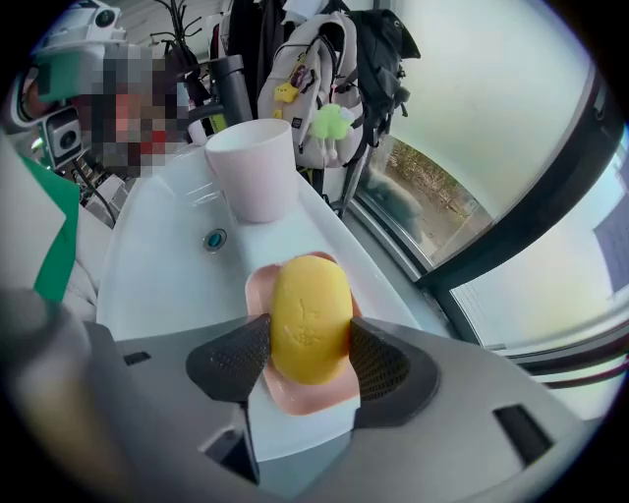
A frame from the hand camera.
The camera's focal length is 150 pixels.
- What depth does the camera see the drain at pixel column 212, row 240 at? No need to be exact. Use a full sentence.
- The distance between the lens and the drain at pixel column 212, row 240 is 12 inches.
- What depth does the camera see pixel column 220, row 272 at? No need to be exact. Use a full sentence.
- The distance between the lens and pixel column 220, row 272 is 11 inches.
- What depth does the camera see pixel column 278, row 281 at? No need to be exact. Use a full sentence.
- The distance between the lens and pixel column 278, row 281 is 4 inches.
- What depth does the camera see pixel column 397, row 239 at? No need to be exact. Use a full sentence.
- The distance between the lens and pixel column 397, row 239 is 41 inches.
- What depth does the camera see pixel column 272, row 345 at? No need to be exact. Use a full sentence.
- The distance between the lens and pixel column 272, row 345 is 4 inches.
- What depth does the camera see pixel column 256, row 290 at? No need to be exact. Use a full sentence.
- The distance between the lens and pixel column 256, row 290 is 5 inches.
